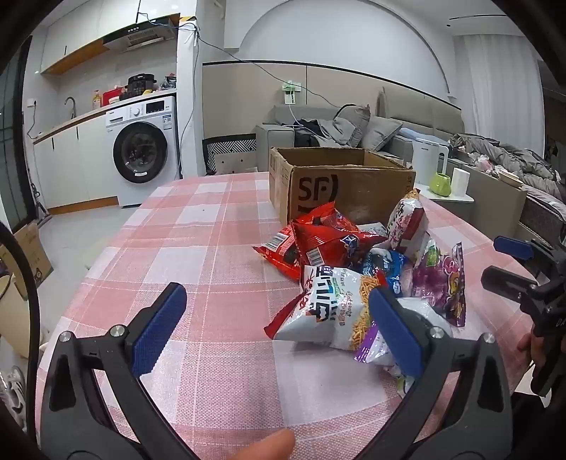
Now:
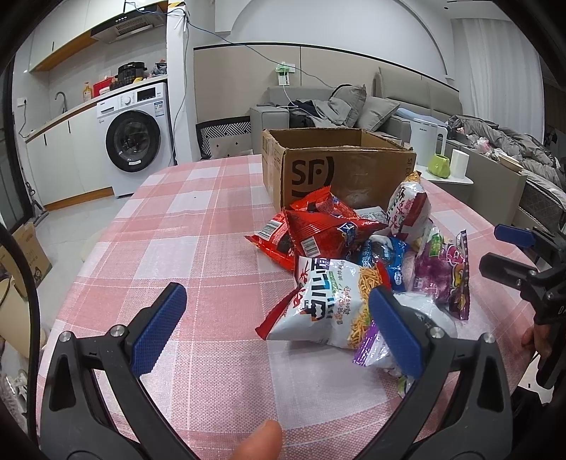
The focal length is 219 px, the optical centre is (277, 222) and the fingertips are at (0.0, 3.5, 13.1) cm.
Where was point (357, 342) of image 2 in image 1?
[358, 343]
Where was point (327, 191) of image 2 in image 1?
[331, 206]
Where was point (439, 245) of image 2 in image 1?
[436, 256]
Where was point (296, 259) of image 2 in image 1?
[301, 269]
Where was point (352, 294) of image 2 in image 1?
[354, 298]
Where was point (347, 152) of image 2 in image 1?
[350, 171]
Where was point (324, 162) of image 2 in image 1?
[329, 179]
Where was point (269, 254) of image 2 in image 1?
[275, 265]
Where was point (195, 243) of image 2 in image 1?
[203, 252]
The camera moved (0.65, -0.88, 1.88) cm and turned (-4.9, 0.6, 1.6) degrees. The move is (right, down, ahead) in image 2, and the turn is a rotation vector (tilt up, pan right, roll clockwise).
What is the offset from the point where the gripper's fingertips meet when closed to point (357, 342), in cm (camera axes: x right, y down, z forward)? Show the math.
Match in image 1: (358, 343)
Lens distortion: significant, but it mostly cancels in the depth
With the camera's turn undone = (358, 343) rotated by (4.9, -0.6, -1.6) degrees = (355, 317)
Parallax in y = 317 - 342 = -25 px
Pixels from centre = 317 - 222 = 95 px
Depth = (focal length × move down - pixels from centre × move ahead) / parallax = (219 × (-0.88) - 95 × 1.88) / (-25) = (-192.72 - 178.6) / (-25) = -371.32 / (-25) = 14.9 cm
Right of the camera ≈ 6.5 cm
Down from the camera ≈ 9.7 cm
From the fingertips = (right, down, depth) - fingertips = (6.5, 9.7, 14.9) - (0.0, 3.5, 13.1) = (6.5, 6.2, 1.8) cm
If I closed now, would that point be between the fingertips? no
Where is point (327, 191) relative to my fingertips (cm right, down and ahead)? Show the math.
Match in image 1: (331, 206)
Lens distortion: small
With the camera's turn undone = (331, 206) rotated by (4.9, -0.6, -1.6) degrees = (328, 186)
Parallax in y = 186 - 191 = -5 px, too small to triangulate
Depth ≈ 28.2 cm
Right of the camera ≈ 6.7 cm
Down from the camera ≈ -4.1 cm
From the fingertips = (right, down, depth) - fingertips = (6.7, -4.1, 28.2) - (0.0, 3.5, 13.1) = (6.7, -7.6, 15.1) cm
If I closed now, would that point be between the fingertips? no
